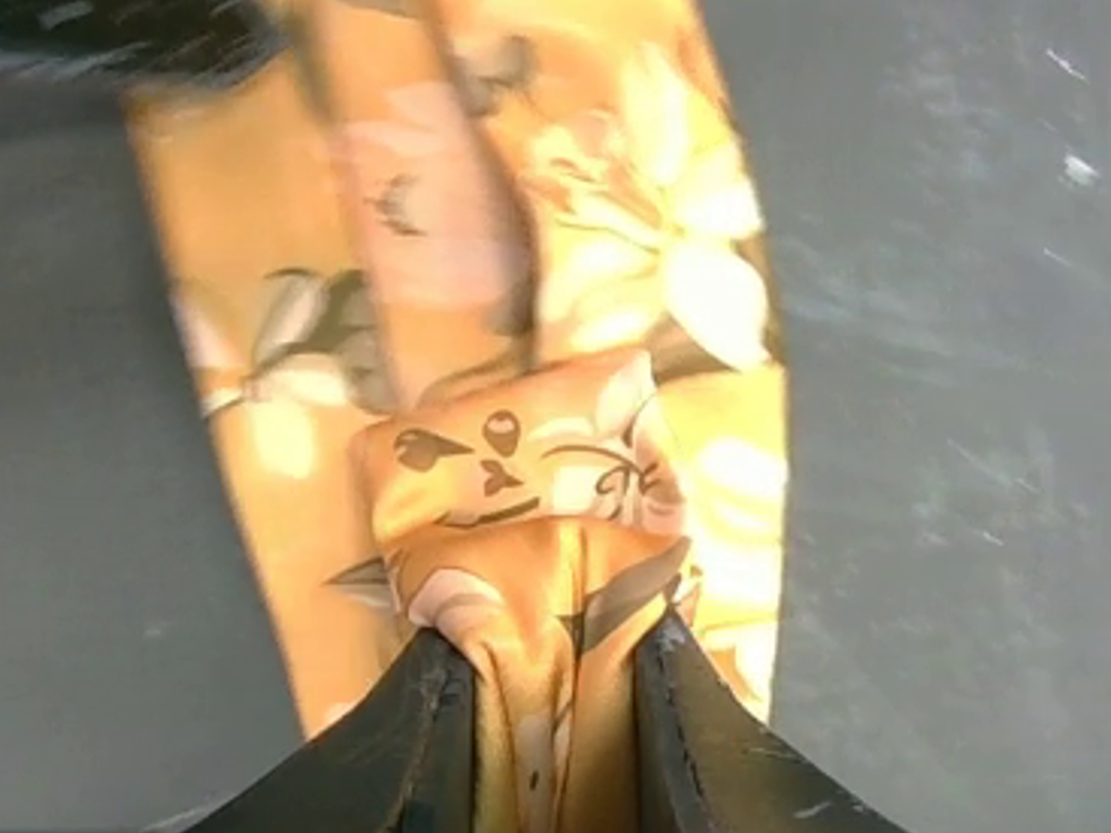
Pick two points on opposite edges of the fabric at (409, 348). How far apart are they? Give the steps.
Real size ≈ 7.6 cm
Edges: (204, 399), (760, 262)
Size in the image = sqrt((760 - 204)^2 + (399 - 262)^2) = 573 px
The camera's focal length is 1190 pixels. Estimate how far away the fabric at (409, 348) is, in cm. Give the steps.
Distance = focal length * real size / size in the image = 1190 * 7.6 / 573 = 15.8 cm
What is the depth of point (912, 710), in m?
0.158
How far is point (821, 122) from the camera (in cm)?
15.9
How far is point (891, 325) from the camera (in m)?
0.159
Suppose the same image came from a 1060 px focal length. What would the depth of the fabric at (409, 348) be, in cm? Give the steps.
Distance = focal length * real size / size in the image = 1060 * 7.6 / 573 = 14.1 cm
